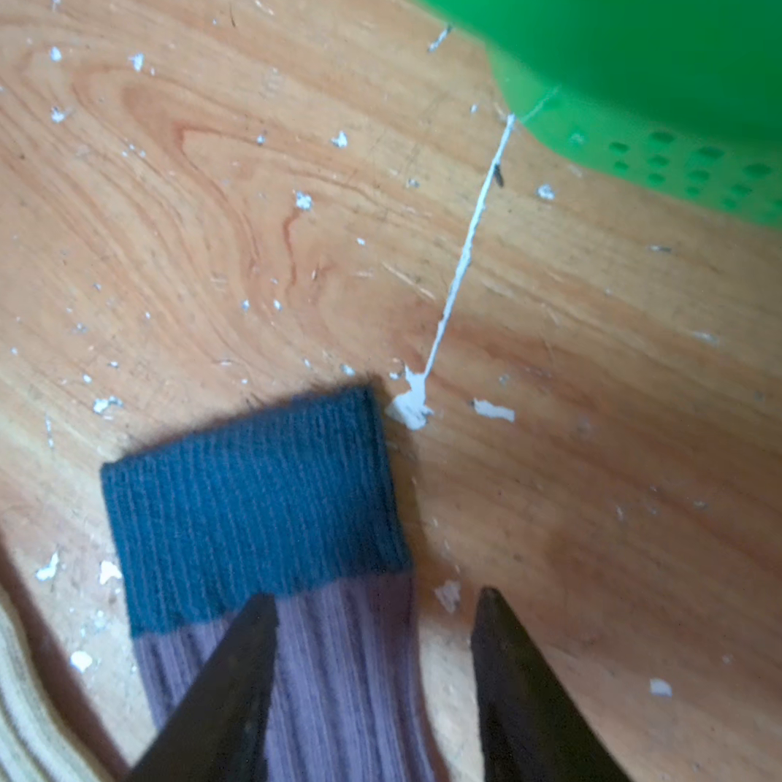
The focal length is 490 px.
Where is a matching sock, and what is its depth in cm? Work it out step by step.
Pixel: (253, 508)
Endpoints: (133, 638), (412, 584)
Apparent span = √((412 - 133)² + (638 - 584)²) = 284 px
Physical span ≈ 7.1 cm
Depth = focal length × physical span / apparent span = 490 × 7.1 / 284 = 12.2 cm
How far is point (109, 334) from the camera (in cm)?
13.8
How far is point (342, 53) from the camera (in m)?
0.135
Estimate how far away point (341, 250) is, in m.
0.130
